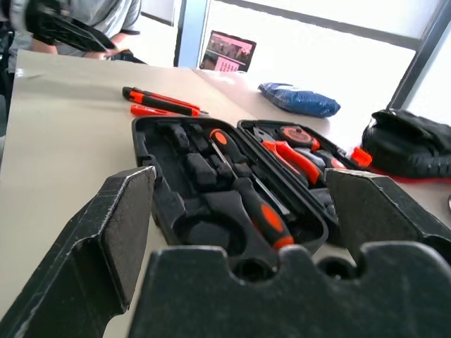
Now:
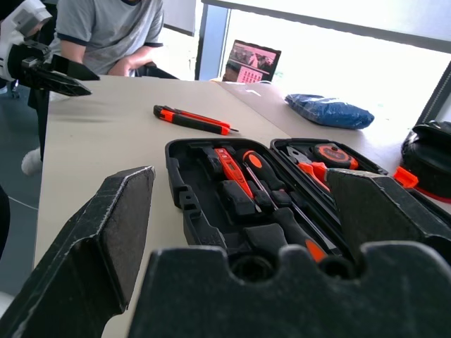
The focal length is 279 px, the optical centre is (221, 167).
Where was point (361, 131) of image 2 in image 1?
[327, 118]
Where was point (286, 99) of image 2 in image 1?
[259, 88]
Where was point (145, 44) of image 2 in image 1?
[121, 31]
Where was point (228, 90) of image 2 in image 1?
[202, 76]
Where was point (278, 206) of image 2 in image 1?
[238, 176]
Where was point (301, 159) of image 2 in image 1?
[266, 138]
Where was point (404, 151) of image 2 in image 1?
[364, 135]
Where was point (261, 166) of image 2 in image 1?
[226, 142]
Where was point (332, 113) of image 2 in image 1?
[300, 101]
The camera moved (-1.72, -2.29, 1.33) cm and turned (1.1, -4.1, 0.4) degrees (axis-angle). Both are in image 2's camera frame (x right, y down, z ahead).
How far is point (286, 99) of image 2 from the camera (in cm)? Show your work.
In image 1: (259, 88)
Lens distortion: small
With the camera's turn undone = (259, 88) rotated by (-1.1, 4.1, -0.4) degrees = (279, 92)
Shift in x = 279 − 286 = -7 px, too small to triangulate
Depth ≈ 67.8 cm
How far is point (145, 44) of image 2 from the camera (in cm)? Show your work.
In image 1: (121, 31)
Lens distortion: small
With the camera's turn undone = (121, 31) rotated by (-1.1, 4.1, -0.4) degrees = (143, 41)
Shift in y = 41 − 44 = -3 px, too small to triangulate
Depth ≈ 131.6 cm
